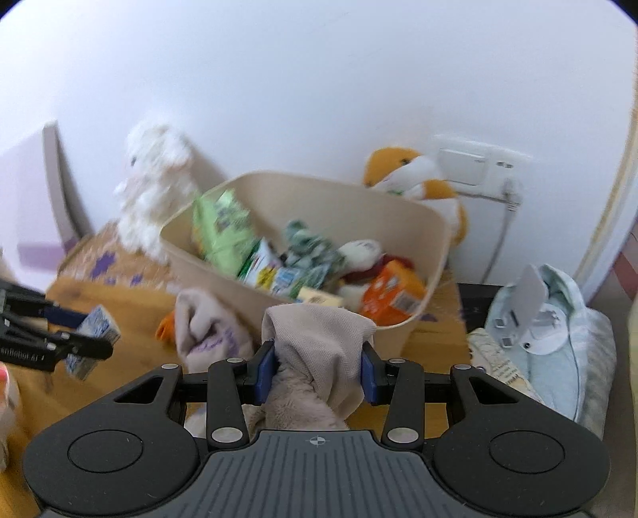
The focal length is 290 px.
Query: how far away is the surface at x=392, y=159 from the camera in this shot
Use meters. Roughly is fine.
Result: 0.35 meters
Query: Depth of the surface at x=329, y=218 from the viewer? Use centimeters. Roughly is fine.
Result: 38 centimeters
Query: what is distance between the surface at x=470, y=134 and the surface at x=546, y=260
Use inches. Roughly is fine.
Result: 11 inches
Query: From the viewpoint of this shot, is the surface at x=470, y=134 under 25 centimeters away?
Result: no
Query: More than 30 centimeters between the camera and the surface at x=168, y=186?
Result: yes
